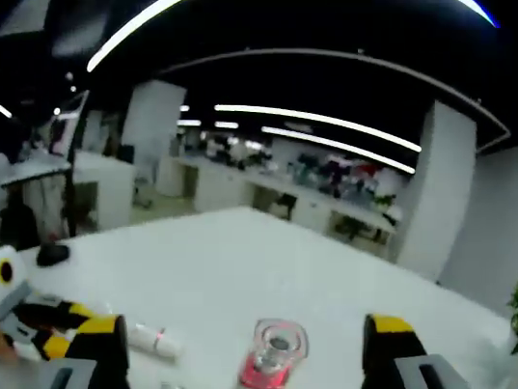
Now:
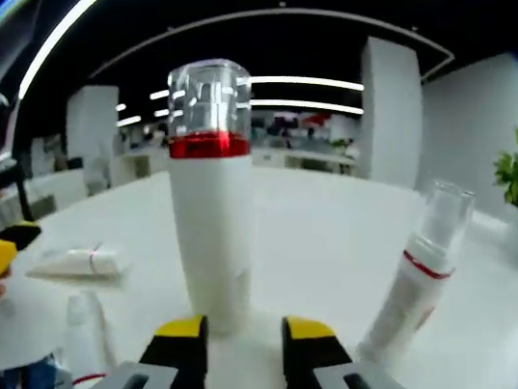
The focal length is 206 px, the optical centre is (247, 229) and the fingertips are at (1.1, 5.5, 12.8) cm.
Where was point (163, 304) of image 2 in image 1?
out of view
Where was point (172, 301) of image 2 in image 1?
out of view
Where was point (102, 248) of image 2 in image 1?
[168, 333]
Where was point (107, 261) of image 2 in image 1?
[171, 348]
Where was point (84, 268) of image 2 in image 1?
[148, 346]
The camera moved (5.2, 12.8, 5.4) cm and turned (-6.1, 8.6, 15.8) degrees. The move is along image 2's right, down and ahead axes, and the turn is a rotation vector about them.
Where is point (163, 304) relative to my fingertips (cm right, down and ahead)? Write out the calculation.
Match in image 1: out of view, so can't triangulate
Estimated depth ≈ 15.8 cm
Right of the camera ≈ -7.2 cm
Down from the camera ≈ 6.5 cm
From the fingertips = (right, down, depth) − fingertips = (-7.2, 6.5, 15.8) − (1.1, 5.5, 12.8) = (-8.3, 1.0, 3.0) cm
Between the fingers? no
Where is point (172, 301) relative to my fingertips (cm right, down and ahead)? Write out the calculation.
Match in image 1: out of view, so can't triangulate
Estimated depth ≈ 16.3 cm
Right of the camera ≈ -6.5 cm
Down from the camera ≈ 6.3 cm
From the fingertips = (right, down, depth) − fingertips = (-6.5, 6.3, 16.3) − (1.1, 5.5, 12.8) = (-7.6, 0.8, 3.5) cm
Between the fingers? no
